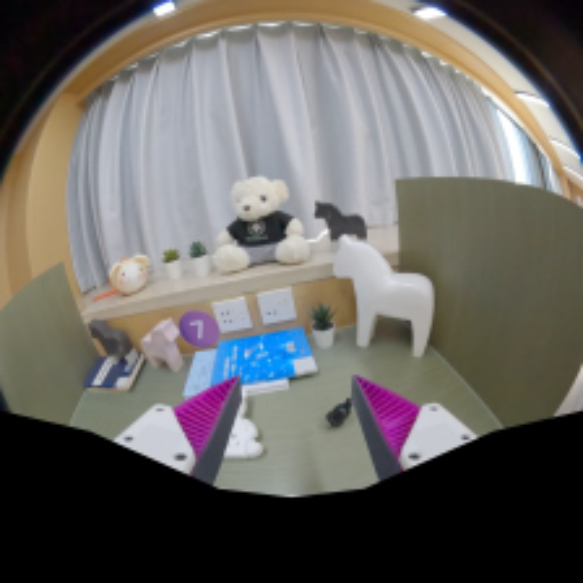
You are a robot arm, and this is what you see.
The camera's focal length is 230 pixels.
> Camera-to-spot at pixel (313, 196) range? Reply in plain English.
Seen from the camera, the spot at pixel (313, 196) lies at a depth of 0.834 meters.
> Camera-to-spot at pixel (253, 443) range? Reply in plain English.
Seen from the camera, the spot at pixel (253, 443) lies at a depth of 0.301 meters.
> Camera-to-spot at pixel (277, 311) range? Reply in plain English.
Seen from the camera, the spot at pixel (277, 311) lies at a depth of 0.574 meters.
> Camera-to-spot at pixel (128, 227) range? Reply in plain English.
Seen from the camera, the spot at pixel (128, 227) lies at a depth of 0.791 meters.
